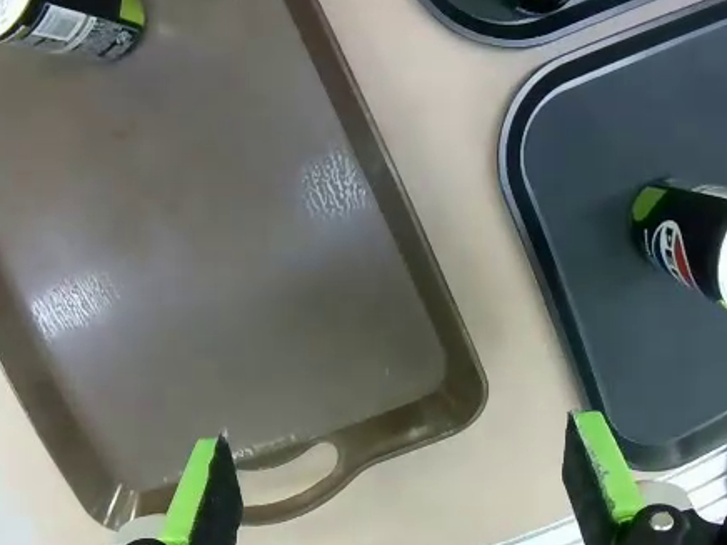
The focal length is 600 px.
What's the difference between how far the spot at [345, 435] is and how far the spot at [452, 57] is from the camera (cm)? Format: JSON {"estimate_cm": 5.1}
In this picture, how far from the camera is the spot at [726, 317] (cm)? Format: JSON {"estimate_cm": 33.3}
How long would a straight line from the spot at [681, 74] to the spot at [374, 354] be (cm)? Format: JSON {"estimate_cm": 24.4}
depth of the spot at [681, 74]
In cm, please. Format: JSON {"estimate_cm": 30.2}
Estimate the distance between the camera and the spot at [374, 354]. In cm, please. Format: JSON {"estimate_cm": 35.1}
